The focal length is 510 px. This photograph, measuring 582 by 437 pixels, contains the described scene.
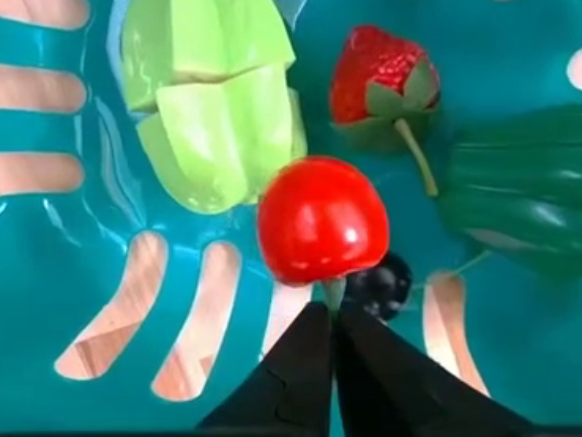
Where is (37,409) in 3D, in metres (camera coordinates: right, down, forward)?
(-0.061, 0.046, 0.120)

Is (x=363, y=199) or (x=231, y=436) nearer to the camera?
(x=231, y=436)

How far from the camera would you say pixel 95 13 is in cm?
16.5

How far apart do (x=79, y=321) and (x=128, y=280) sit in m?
0.028

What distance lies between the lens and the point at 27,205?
6.43 inches

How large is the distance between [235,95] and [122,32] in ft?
0.148

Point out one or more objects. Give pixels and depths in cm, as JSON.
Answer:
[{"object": "strawberry", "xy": [382, 79], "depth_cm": 13.6}, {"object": "dark green pepper", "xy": [546, 188], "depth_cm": 13.3}, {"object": "red cherry", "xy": [324, 221], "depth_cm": 9.9}]

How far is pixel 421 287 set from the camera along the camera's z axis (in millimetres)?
175

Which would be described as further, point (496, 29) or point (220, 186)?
point (496, 29)

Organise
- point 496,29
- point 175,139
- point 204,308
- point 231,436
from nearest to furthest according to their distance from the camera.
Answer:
point 231,436
point 175,139
point 496,29
point 204,308

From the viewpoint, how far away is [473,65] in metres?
0.160

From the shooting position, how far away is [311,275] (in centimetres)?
10.2

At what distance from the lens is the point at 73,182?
0.580 feet

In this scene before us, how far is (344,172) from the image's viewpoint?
10.5cm

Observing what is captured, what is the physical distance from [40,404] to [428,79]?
128mm

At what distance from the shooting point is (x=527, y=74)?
15.9 cm

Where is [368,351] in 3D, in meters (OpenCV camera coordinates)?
(0.012, 0.021, 0.080)

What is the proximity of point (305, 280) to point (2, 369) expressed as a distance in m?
0.082
